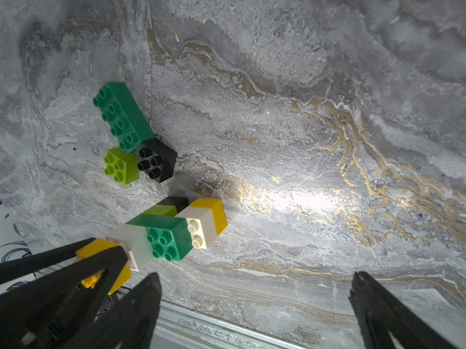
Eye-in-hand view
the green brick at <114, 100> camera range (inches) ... 8.0
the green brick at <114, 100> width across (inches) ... 1.4
